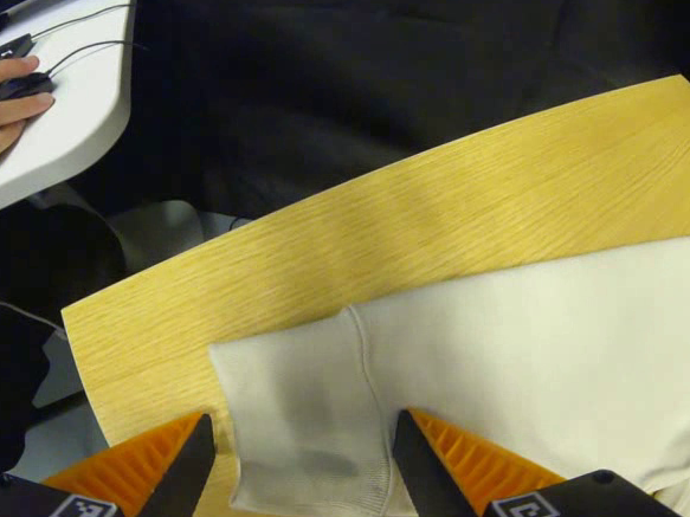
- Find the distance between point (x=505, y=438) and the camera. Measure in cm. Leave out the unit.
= 13.7
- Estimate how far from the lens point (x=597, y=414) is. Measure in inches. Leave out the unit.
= 5.5
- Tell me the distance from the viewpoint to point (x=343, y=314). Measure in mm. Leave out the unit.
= 153
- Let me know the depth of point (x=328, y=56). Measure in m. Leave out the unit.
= 0.591
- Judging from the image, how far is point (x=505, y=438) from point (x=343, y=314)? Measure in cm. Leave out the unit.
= 9.6
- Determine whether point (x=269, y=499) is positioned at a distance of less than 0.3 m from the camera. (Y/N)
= Y
